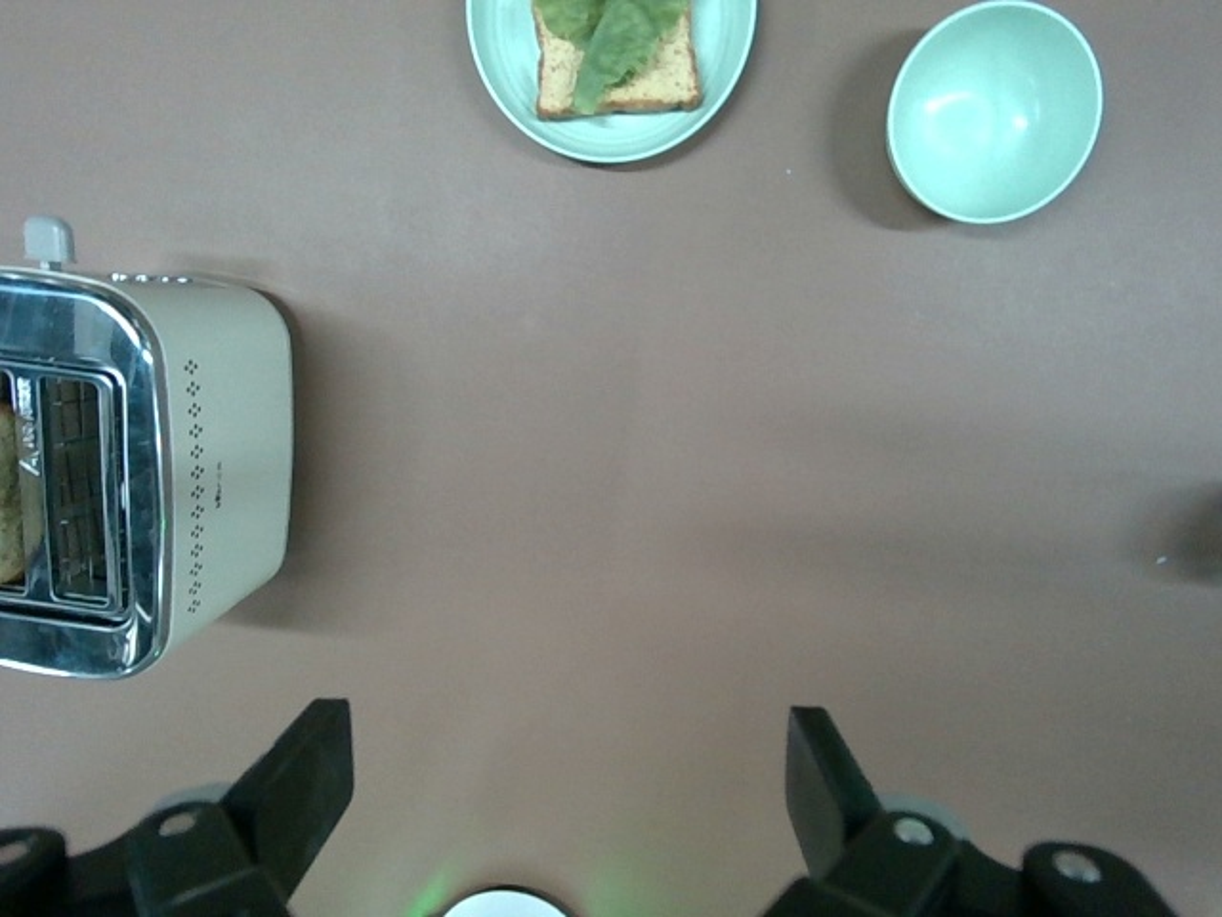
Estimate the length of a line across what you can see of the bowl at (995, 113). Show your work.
Actual size ≈ 13.1 cm
Opposite edges: (888, 111), (1100, 111)
Apparent size = 1100 - 888 = 212 px
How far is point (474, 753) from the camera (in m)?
0.661
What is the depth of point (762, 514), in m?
0.598
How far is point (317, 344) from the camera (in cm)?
58.8
